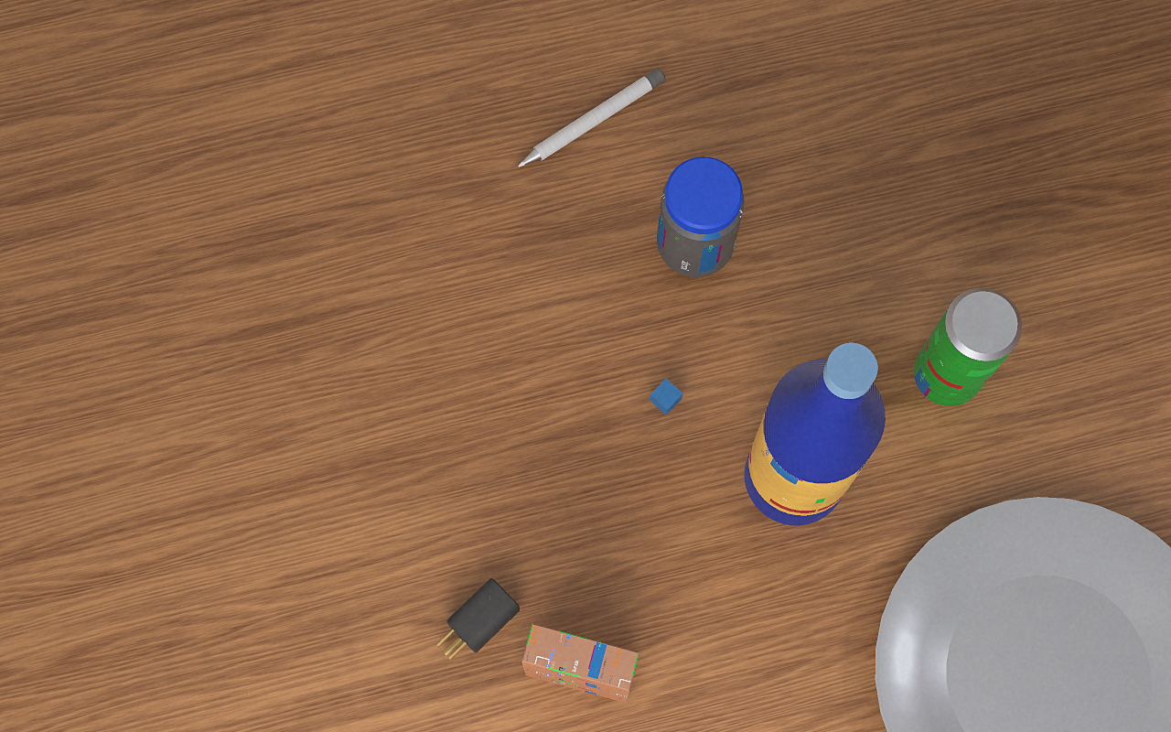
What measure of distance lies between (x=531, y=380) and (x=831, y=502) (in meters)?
0.249

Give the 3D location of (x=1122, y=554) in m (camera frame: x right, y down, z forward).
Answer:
(0.393, 0.138, 1.324)

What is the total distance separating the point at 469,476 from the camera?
135.4 centimetres

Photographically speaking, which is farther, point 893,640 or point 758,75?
point 758,75

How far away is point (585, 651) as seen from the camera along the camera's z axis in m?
1.228

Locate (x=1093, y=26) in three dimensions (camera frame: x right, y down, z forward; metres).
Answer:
(0.409, -0.273, 1.455)

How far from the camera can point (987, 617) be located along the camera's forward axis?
4.337 ft

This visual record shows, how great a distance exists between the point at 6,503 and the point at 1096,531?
807 mm

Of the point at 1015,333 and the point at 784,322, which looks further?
the point at 784,322

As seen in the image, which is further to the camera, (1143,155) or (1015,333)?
(1143,155)

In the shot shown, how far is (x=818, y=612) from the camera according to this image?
4.353ft

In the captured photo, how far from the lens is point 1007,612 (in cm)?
132.3

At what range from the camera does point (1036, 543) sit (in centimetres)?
132.9

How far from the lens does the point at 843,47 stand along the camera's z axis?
4.756 feet

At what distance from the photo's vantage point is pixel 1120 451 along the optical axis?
53.53 inches

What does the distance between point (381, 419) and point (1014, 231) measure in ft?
1.673

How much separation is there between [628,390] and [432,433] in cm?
15.2

